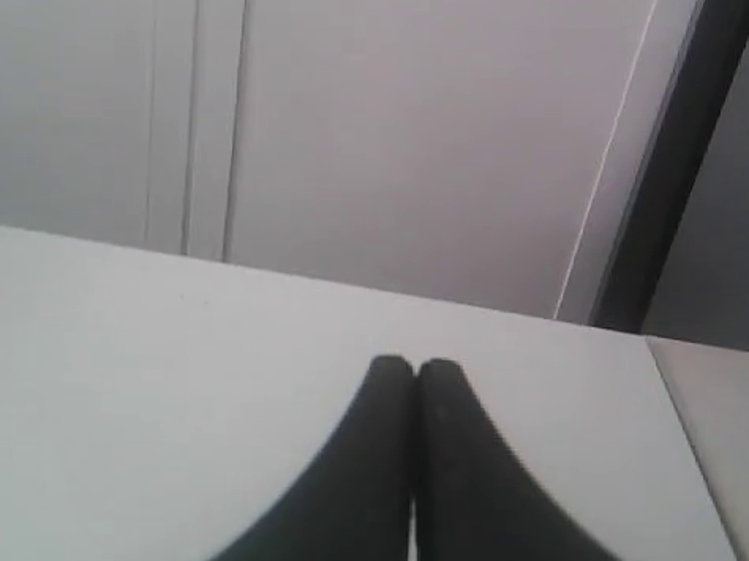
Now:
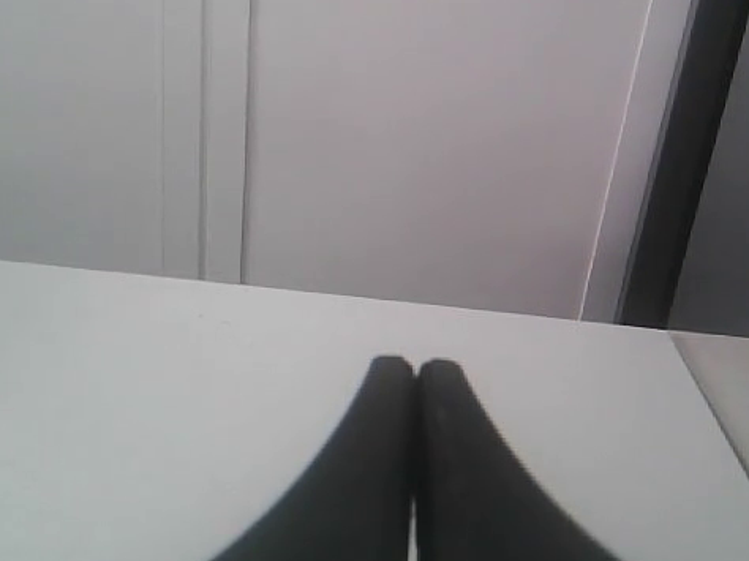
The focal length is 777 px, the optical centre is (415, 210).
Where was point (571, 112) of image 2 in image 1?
[568, 97]
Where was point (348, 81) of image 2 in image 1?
[344, 49]
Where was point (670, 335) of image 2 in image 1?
[647, 342]
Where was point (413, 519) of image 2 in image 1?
on the gripper
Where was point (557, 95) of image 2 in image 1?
[555, 78]
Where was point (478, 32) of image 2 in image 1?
[479, 8]
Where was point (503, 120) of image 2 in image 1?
[499, 100]
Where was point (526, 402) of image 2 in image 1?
[501, 404]
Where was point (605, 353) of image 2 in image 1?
[583, 355]
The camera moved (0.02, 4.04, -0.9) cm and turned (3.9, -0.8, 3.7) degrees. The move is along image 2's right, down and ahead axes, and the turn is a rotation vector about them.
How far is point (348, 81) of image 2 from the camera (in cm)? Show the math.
In image 1: (344, 49)
Lens distortion: small
Without the rotation = (344, 49) rotated by (-3.9, 0.8, -3.7) degrees = (347, 108)
Parallax in y = 108 − 81 = 27 px
Pixels from centre = 108 − 210 = -102 px
Depth = (focal length × move down − pixels from centre × move ahead) ÷ parallax = (777 × 4.04 − (-102) × (-0.9)) ÷ 27 = (3139.08 − 91.8) ÷ 27 = 3047.28 ÷ 27 = 112.9 cm
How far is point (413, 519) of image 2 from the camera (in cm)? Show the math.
In image 1: it moves with the camera, so can't triangulate
Estimated depth ≈ 9.9 cm
